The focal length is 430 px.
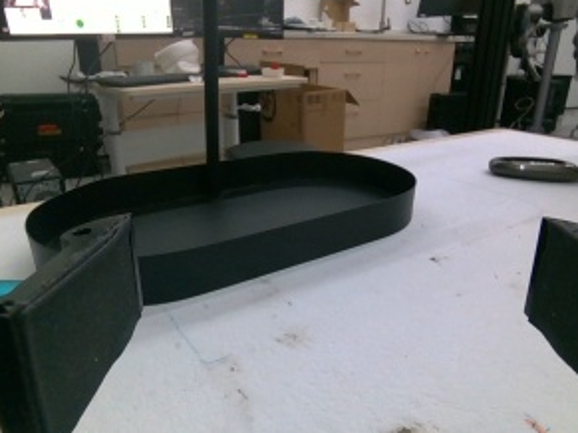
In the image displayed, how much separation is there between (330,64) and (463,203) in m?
2.405

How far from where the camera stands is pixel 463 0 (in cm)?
272.9

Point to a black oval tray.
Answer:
(267, 221)

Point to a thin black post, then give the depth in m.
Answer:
(209,72), 0.346 m

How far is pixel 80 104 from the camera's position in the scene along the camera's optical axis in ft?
7.923

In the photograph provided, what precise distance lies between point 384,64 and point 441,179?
2.600 meters

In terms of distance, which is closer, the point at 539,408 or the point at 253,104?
the point at 539,408

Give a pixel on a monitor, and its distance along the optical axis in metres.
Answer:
(92, 6), 1.480 metres

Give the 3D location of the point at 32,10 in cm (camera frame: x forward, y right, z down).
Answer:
(137.4, -82.6, -66.3)

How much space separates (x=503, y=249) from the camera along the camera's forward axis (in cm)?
30.6

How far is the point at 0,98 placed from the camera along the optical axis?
7.544ft

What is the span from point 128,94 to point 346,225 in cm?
123.0

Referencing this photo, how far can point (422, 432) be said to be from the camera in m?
0.162

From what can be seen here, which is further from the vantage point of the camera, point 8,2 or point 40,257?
point 8,2

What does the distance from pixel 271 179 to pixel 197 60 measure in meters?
1.557

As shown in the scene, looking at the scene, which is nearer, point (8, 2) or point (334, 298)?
point (334, 298)

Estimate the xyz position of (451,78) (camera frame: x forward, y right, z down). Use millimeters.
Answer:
(3192, 1215, -1030)

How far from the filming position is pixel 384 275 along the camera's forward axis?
0.271 metres

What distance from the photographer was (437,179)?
46.0cm

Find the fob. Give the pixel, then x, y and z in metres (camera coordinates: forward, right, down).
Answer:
(535,169), at (0.457, 0.263, -0.050)

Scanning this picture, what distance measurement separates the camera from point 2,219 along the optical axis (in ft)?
1.276
